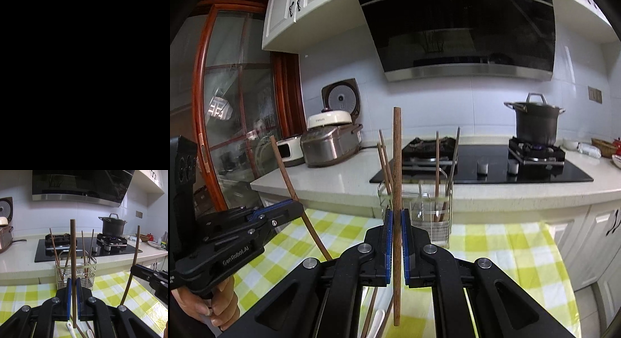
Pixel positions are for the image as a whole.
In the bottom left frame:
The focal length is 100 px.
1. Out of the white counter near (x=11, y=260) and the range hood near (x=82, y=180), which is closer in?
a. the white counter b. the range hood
a. the white counter
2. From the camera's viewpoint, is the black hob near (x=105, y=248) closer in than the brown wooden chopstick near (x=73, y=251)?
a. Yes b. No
b. No
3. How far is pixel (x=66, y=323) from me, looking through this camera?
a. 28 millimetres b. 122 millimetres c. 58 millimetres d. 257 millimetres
d. 257 millimetres
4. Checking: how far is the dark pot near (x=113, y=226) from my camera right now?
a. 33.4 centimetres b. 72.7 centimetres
b. 72.7 centimetres
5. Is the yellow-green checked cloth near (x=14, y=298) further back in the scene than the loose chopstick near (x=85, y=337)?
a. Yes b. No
a. Yes
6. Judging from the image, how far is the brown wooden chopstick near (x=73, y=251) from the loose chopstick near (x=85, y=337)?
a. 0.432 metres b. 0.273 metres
b. 0.273 metres
